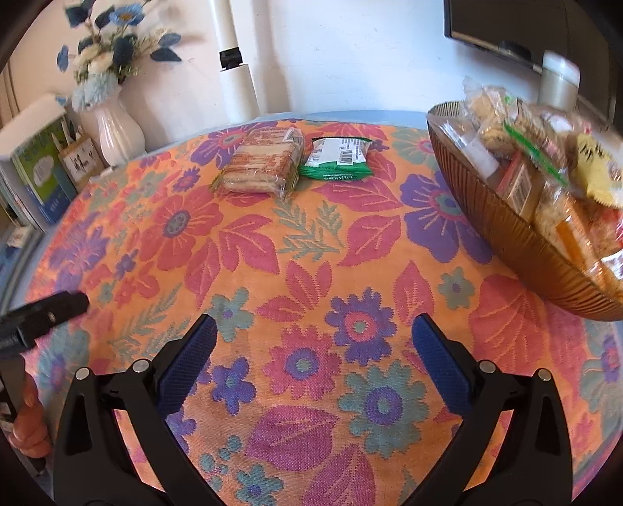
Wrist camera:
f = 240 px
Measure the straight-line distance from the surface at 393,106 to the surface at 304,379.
Around 43.3 cm.
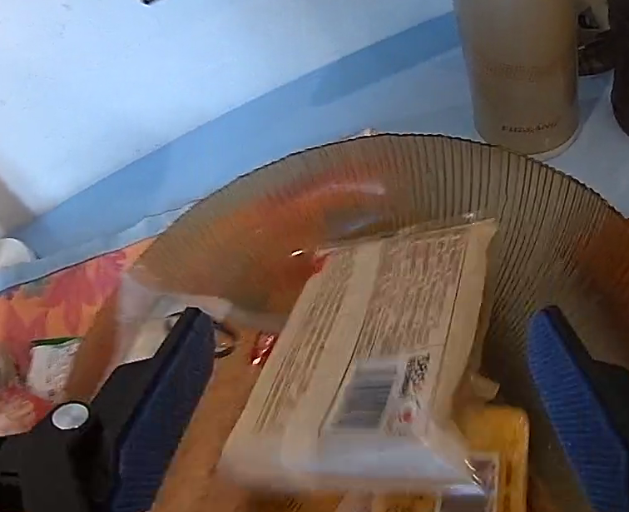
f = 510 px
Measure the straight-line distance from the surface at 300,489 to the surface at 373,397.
Around 4.3 cm.
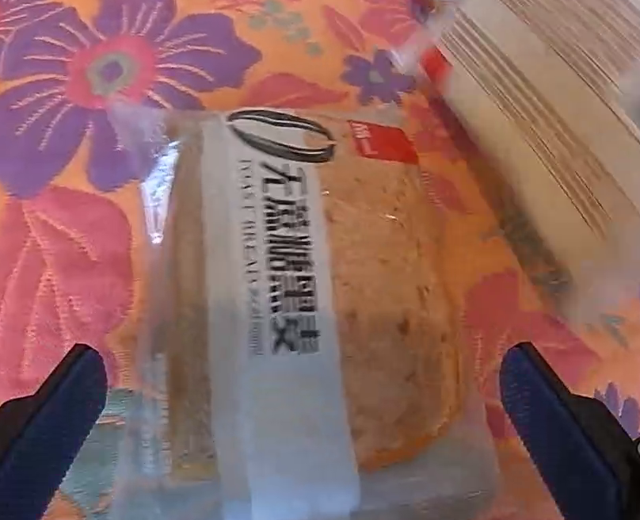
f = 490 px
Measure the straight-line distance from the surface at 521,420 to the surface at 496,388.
Around 4.5 cm.
